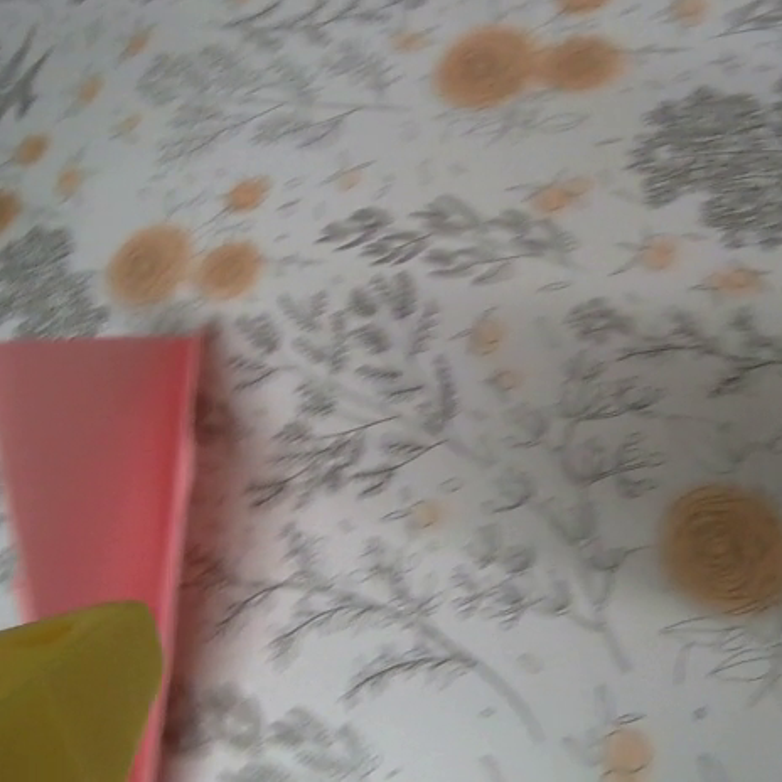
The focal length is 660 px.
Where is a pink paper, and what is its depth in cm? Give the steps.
Pixel: (88, 412)
Edges: (7, 498), (187, 498)
Apparent size = 187 − 7 = 180 px
Real size ≈ 5.9 cm
Depth = focal length × real size ÷ apparent size = 660 × 5.9 ÷ 180 = 21.6 cm
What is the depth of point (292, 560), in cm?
22.9
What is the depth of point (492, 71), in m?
0.287
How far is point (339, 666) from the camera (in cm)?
21.3
